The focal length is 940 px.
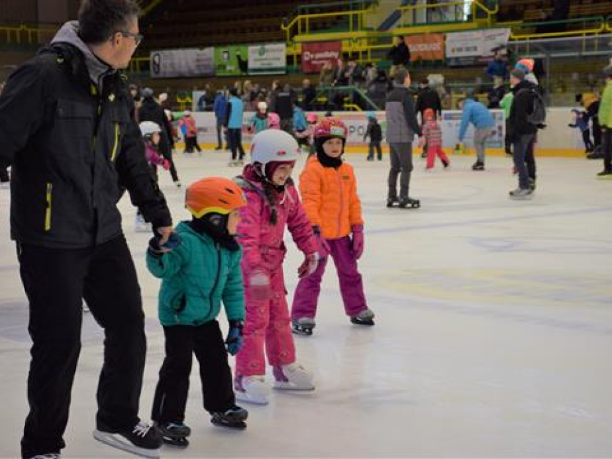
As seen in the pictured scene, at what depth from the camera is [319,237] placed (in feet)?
14.8

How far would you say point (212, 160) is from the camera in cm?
2079

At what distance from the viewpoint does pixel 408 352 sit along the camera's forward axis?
4.44 meters

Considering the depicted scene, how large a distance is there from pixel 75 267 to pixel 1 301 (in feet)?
10.7

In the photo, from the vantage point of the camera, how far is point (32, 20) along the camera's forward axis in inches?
1271

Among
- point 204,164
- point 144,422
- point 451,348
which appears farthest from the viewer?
point 204,164

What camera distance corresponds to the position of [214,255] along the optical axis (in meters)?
3.21

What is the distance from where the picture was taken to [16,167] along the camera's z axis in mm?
2686

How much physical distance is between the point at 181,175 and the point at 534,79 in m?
6.67

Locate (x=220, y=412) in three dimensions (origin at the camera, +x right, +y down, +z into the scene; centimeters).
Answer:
(-30, 65, 332)

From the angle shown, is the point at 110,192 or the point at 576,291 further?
the point at 576,291

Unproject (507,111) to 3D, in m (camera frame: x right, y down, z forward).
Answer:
(3.44, -2.02, 16.01)

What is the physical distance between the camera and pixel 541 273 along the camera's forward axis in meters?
6.57

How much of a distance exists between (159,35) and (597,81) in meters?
21.0

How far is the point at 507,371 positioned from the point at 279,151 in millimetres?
1408

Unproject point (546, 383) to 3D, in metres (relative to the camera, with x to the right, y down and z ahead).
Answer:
(1.00, 0.64, 3.88)

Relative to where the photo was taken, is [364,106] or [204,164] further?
[364,106]

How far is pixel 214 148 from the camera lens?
26.4 meters

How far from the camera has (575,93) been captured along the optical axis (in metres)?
19.2

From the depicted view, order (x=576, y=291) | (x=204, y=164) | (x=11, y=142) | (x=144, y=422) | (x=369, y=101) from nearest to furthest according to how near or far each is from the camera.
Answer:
(x=11, y=142), (x=144, y=422), (x=576, y=291), (x=204, y=164), (x=369, y=101)

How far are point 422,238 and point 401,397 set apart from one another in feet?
15.6

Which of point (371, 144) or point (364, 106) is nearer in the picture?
point (371, 144)

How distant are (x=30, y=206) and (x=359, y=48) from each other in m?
25.3
